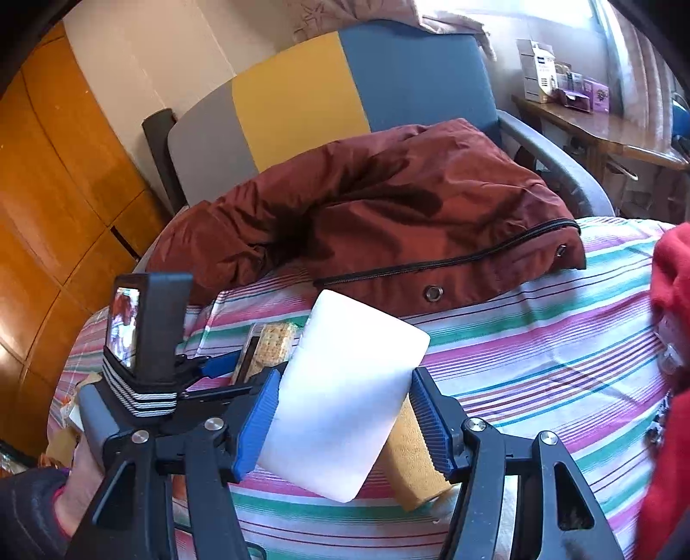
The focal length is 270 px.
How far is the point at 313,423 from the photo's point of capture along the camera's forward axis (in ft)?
0.359

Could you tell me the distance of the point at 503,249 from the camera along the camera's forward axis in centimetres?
19.6

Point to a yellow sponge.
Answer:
(410, 465)

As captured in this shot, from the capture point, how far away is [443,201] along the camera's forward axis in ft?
0.657

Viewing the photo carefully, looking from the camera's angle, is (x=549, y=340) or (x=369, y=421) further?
(x=549, y=340)

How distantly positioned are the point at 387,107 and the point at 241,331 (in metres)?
0.661

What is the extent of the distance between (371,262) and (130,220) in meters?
1.417

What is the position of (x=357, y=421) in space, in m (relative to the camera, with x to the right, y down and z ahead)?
(0.006, 0.053, 0.110)

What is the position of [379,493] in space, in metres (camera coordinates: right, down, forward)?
(0.024, 0.132, 0.147)

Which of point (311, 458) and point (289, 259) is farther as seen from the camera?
point (289, 259)

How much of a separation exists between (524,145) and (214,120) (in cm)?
91.4

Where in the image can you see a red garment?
(673, 276)

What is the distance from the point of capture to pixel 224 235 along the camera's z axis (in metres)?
0.276

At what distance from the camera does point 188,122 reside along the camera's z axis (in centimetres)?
67.4

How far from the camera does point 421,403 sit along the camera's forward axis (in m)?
0.100

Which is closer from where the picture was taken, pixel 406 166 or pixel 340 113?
pixel 406 166

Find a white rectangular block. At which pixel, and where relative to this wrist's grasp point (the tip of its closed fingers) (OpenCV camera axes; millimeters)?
(345, 401), offset (0, 7, -17)

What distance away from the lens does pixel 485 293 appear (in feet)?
0.649

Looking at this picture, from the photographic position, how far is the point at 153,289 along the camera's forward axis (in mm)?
105

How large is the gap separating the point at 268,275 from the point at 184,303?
0.684 ft
